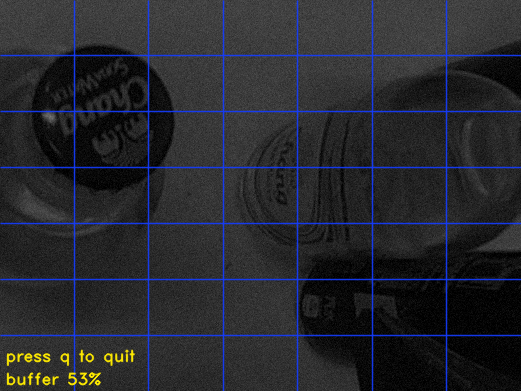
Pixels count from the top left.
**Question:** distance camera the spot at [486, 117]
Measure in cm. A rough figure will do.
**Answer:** 20 centimeters.

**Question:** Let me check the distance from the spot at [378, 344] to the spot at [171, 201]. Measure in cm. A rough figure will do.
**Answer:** 18 centimeters.

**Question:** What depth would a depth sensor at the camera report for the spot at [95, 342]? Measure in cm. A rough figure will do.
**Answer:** 28 centimeters.

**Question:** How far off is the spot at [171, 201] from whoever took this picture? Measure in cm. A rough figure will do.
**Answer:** 30 centimeters.

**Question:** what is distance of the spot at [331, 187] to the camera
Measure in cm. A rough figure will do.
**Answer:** 24 centimeters.

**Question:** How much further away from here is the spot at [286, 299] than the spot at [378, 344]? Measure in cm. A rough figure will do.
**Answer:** 19 centimeters.

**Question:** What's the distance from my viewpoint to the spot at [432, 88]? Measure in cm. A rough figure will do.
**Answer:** 22 centimeters.

